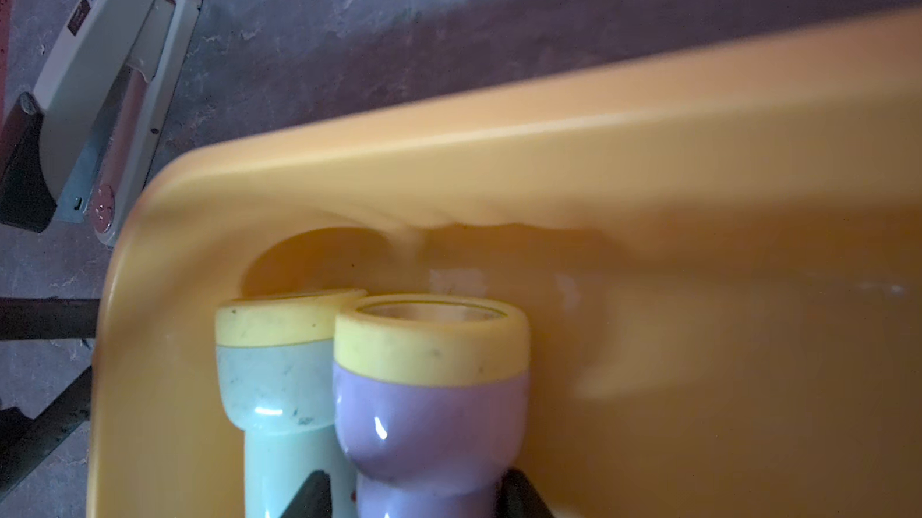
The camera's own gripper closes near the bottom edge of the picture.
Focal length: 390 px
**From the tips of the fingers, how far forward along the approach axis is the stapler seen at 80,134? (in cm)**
14.8cm

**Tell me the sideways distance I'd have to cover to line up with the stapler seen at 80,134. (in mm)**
172mm to the left

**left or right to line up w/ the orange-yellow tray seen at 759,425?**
right

